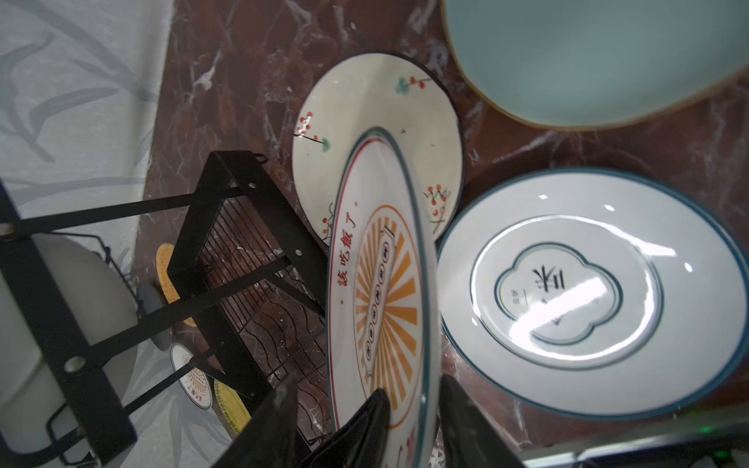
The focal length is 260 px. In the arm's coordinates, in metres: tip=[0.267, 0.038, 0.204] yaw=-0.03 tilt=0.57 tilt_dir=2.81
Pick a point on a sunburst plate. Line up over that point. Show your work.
Sunburst plate: pixel (385, 291)
Going straight down, the gripper lands at: (470, 241)
Gap right in the picture ≈ -0.018 m
Gap up in the picture ≈ 0.008 m (measured parallel to the ground, though from here the point appears below the landing spot)
Picture right, in the arm's axes = (cos(yaw), sin(yaw)) = (cos(-0.03), sin(-0.03)) = (1.000, -0.030)
Picture up, in the arm's axes = (-sin(yaw), cos(yaw)) = (0.030, 1.000)
Move = gap right * picture right + gap up * picture up = -0.018 * (1.000, -0.030) + 0.008 * (0.030, 1.000) = (-0.018, 0.009) m
New position = tip + move = (0.267, 0.038) + (-0.018, 0.009) = (0.249, 0.047) m
Distance to move = sqrt((-0.018)^2 + 0.009^2) = 0.02012 m
Already lined up (within 0.02 m)? 0.02012 >= 0.02, so no
